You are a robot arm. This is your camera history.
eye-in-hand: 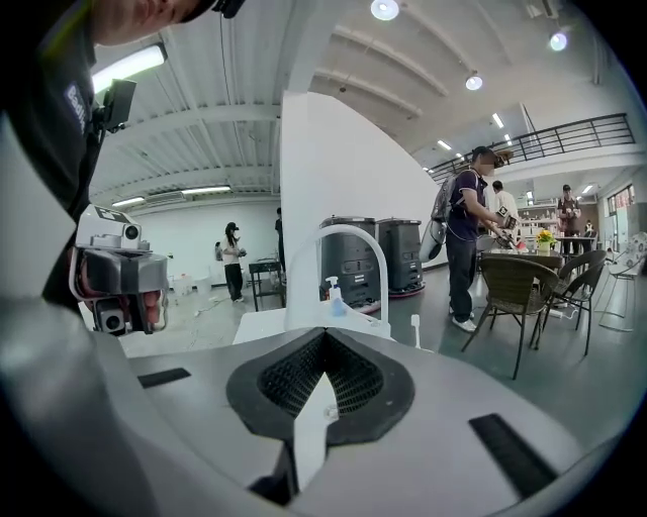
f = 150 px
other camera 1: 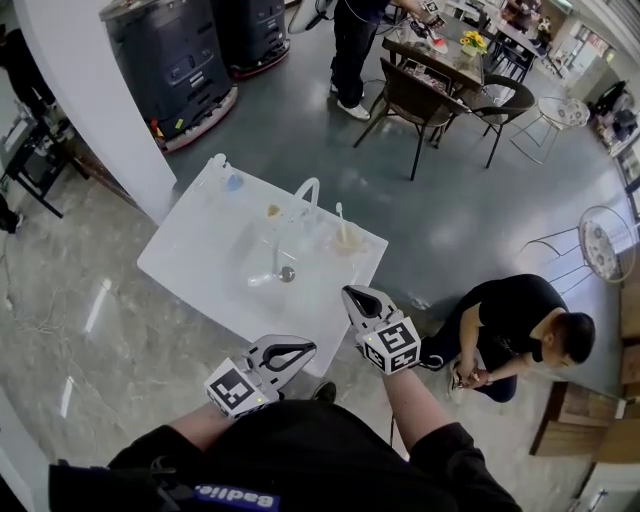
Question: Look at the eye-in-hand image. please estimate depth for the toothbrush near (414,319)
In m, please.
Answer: 0.27 metres.

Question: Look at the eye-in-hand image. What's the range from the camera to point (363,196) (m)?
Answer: 2.33 metres.

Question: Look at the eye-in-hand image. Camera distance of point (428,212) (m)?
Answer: 2.97 metres.

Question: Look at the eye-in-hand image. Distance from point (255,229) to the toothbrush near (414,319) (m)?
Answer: 4.63 metres.

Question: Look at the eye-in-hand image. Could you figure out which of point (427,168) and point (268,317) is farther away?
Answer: Point (427,168).

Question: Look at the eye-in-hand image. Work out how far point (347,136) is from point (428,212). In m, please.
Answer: 2.32 metres.

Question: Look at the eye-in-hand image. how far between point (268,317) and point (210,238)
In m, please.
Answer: 4.62 metres.

